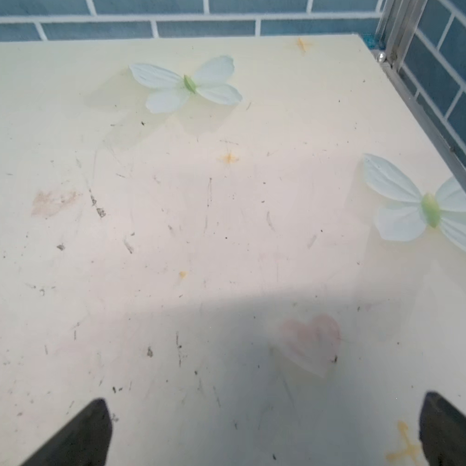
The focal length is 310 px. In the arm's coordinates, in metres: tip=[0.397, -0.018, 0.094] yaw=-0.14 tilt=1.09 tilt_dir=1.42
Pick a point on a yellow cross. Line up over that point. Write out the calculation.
Yellow cross: at (411, 453)
Spot straight below the gripper: (253, 435)
Error right in the picture ≈ 0.079 m
Error up in the picture ≈ -0.007 m
Picture right, in the arm's axes = (cos(yaw), sin(yaw)) = (cos(-0.14), sin(-0.14)) = (0.990, -0.140)
Picture up, in the arm's axes = (-sin(yaw), cos(yaw)) = (0.140, 0.990)
Move = error right * picture right + error up * picture up = 0.079 * (0.990, -0.140) + (-0.007) * (0.140, 0.990) = (0.077, -0.018) m
Goal = tip + move = (0.397, -0.018) + (0.077, -0.018) = (0.474, -0.036) m
Length of the move = sqrt(0.077^2 + (-0.018)^2) = 0.079 m
Lined up before moving (within 0.02 m)? 0.079 >= 0.02, so no
